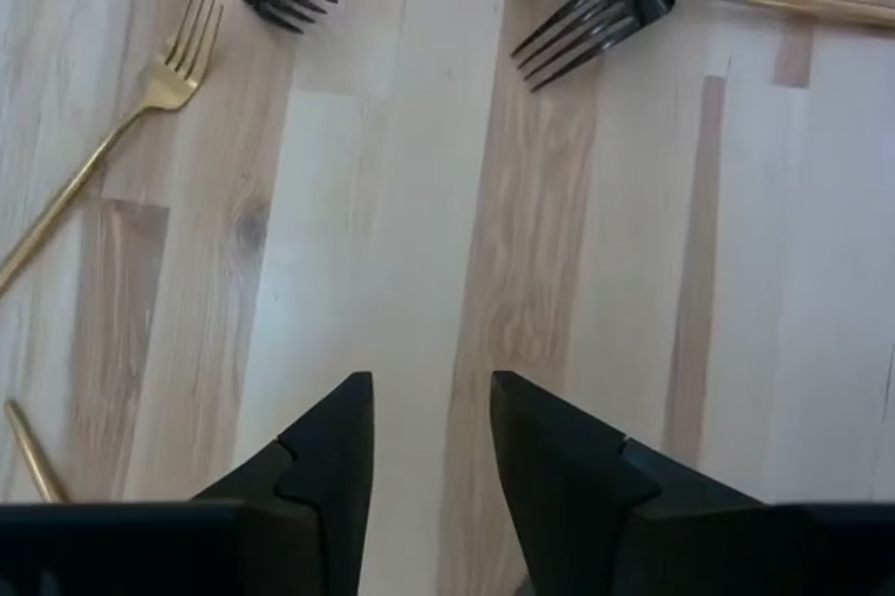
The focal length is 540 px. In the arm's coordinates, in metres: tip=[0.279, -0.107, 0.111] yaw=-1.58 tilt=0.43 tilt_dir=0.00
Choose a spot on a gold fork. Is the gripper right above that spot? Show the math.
Gold fork: at (168, 85)
Going straight down, the gripper lands at: (409, 370)
Error right in the image ≈ -0.105 m
Error up in the image ≈ 0.125 m
Image right, in the arm's axes = (cos(yaw), sin(yaw)) = (cos(-1.58), sin(-1.58)) = (-0.009, -1.000)
Image up, in the arm's axes = (-sin(yaw), cos(yaw)) = (1.000, -0.009)
Move = error right × image right + error up × image up = -0.105 × (-0.009, -1.000) + 0.125 × (1.000, -0.009) = (0.126, 0.104) m
Target = tip + move = (0.279, -0.107) + (0.126, 0.104) = (0.405, -0.003) m
Length of the move = √(0.126² + 0.104²) = 0.163 m
Lined up (within 0.02 m)? 0.163 ≥ 0.02, so no
